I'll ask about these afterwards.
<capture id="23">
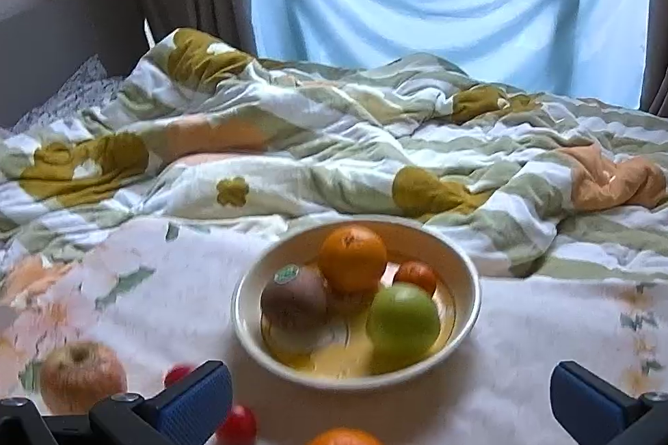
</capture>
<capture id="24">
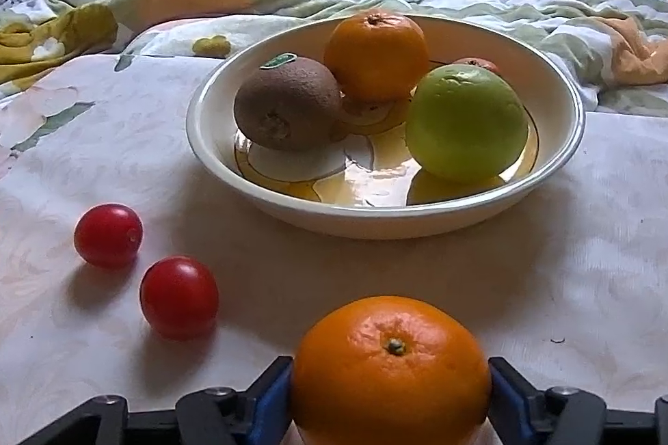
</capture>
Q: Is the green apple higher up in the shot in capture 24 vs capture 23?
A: Yes.
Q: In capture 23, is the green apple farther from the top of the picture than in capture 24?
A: Yes.
